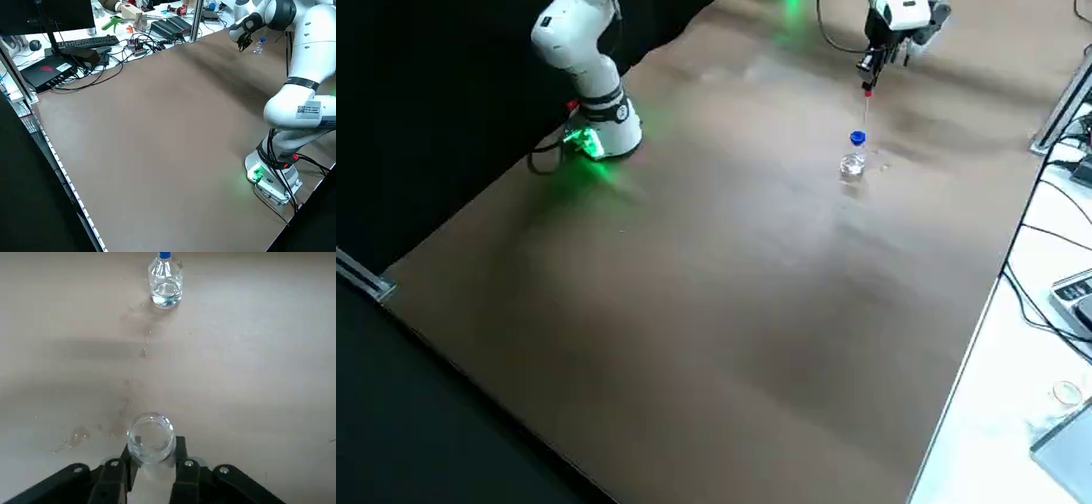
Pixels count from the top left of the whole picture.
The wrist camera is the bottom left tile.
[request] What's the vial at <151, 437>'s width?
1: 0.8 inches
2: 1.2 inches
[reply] 2
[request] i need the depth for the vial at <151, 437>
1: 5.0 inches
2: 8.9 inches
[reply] 1
